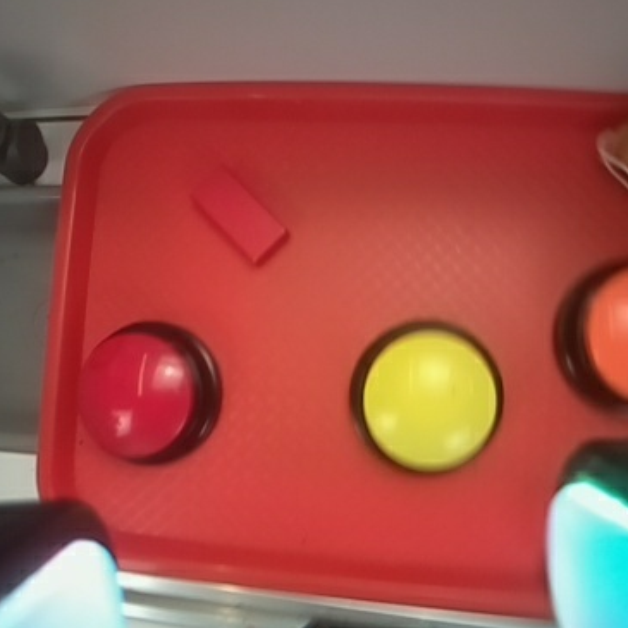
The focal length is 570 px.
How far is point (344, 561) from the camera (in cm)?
33.0
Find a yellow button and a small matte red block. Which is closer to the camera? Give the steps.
Yellow button: pixel (429, 396), depth ≈ 30.3 cm
Small matte red block: pixel (241, 217), depth ≈ 33.9 cm
Compare the depths: 30.3 < 33.9
Answer: yellow button
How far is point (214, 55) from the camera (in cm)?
32.5
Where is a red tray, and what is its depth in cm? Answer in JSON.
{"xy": [332, 511], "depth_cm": 33.2}
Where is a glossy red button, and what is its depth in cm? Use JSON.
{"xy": [145, 389], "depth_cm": 31.6}
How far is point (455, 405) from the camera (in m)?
0.302
